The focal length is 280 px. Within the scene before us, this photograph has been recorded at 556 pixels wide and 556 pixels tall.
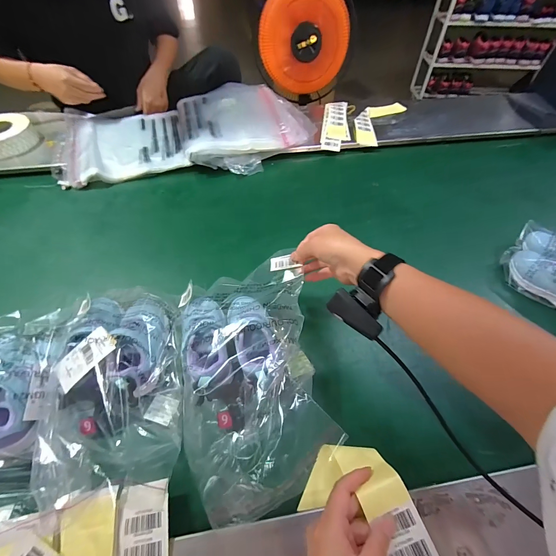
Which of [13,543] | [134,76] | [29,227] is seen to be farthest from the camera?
[134,76]

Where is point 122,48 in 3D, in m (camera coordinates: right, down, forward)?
(-0.477, -0.704, 0.927)

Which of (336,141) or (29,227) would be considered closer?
(29,227)

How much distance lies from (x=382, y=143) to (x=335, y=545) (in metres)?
0.873

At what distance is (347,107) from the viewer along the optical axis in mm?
892

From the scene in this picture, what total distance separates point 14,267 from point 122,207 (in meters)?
0.236

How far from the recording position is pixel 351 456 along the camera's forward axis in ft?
1.084

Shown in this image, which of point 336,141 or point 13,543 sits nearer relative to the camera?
point 13,543

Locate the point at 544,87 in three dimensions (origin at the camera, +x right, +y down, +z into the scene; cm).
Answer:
(84.9, -60.4, 91.1)

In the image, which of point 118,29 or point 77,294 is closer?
point 77,294

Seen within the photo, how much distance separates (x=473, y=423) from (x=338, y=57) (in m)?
1.050

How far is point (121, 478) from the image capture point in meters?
0.249

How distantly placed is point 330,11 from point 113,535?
123.5cm

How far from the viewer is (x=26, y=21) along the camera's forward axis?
768 mm

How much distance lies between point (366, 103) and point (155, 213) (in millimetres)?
2113

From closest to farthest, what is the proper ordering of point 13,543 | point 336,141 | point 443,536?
point 13,543 → point 443,536 → point 336,141

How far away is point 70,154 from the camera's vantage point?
0.741m

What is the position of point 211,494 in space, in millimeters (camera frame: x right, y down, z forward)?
(-77, 254, 321)

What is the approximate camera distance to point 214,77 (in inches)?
34.05

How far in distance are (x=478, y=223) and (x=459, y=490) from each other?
0.520 metres

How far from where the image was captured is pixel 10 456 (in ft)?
1.143

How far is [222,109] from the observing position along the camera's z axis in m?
0.788

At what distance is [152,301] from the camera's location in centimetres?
46.3
